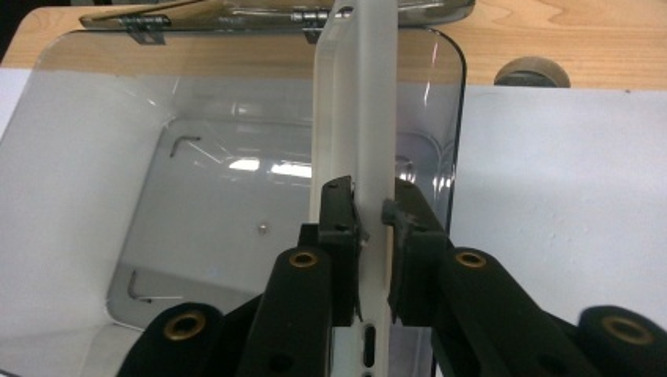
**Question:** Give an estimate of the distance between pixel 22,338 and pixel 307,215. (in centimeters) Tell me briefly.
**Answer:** distance from pixel 22,338 to pixel 307,215 is roughly 17.2 cm

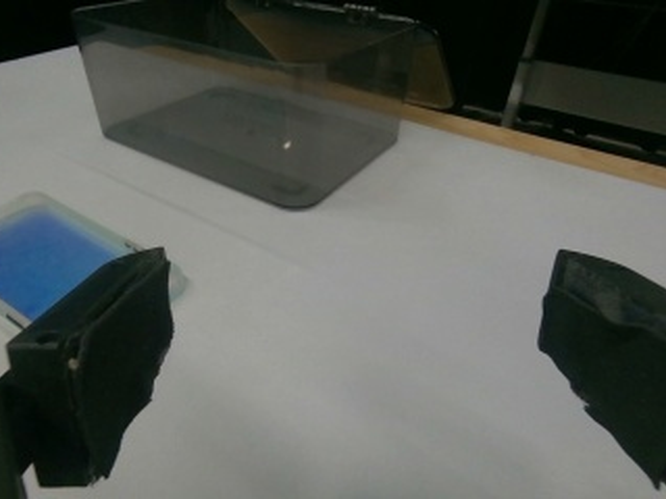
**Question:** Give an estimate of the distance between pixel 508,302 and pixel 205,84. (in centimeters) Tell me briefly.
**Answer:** distance from pixel 508,302 to pixel 205,84 is roughly 22.8 cm

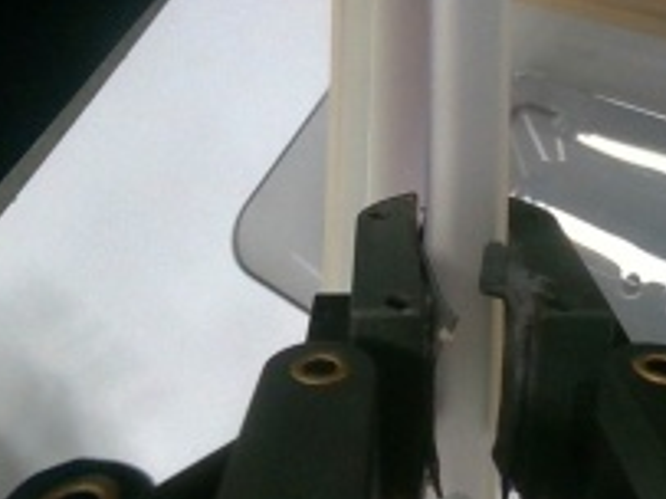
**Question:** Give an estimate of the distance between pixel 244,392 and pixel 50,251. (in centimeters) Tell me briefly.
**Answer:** distance from pixel 244,392 to pixel 50,251 is roughly 18.3 cm

